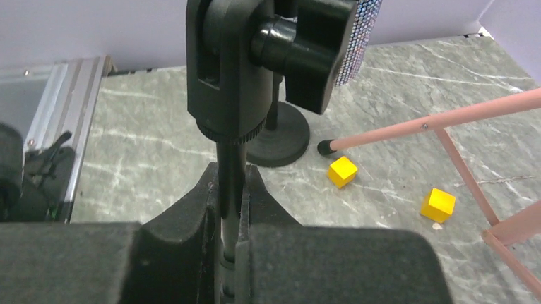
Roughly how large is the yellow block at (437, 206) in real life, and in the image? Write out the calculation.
Physical size ≈ 3.6 cm
Opposite edges: (431, 219), (445, 191)
Apparent size = √((445 − 431)² + (219 − 191)²) = 31 px
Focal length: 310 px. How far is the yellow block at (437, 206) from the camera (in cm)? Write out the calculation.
Distance = focal length × physical size ÷ apparent size = 310 × 3.6 ÷ 31 = 36.0 cm
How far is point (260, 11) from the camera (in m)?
0.080
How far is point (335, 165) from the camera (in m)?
0.377
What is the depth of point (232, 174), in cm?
11.1
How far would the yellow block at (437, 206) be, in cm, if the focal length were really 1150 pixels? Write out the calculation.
Distance = focal length × physical size ÷ apparent size = 1150 × 3.6 ÷ 31 = 133.5 cm
